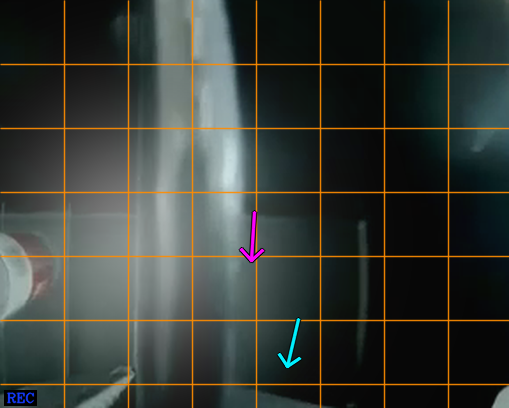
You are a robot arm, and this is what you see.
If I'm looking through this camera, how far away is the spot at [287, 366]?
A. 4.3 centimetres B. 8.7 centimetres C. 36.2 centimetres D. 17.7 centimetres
C
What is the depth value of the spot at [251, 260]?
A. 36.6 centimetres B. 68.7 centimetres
A
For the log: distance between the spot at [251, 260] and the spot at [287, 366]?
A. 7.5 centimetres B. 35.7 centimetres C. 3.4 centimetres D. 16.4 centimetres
D
